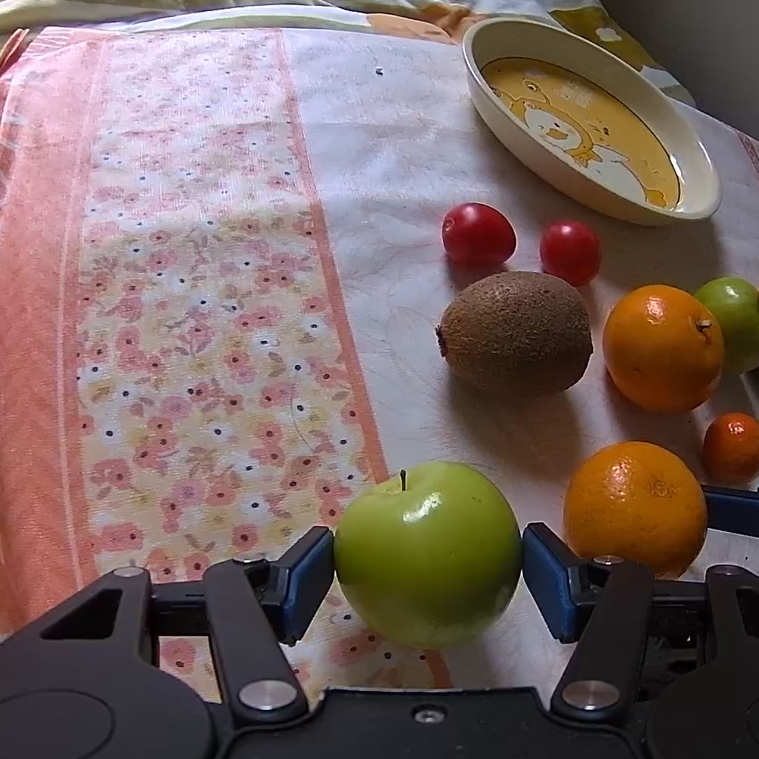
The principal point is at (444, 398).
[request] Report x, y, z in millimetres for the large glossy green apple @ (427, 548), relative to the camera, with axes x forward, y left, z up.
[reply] [130, 0, -32]
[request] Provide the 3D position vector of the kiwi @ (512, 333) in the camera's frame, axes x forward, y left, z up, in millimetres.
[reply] [197, -30, 30]
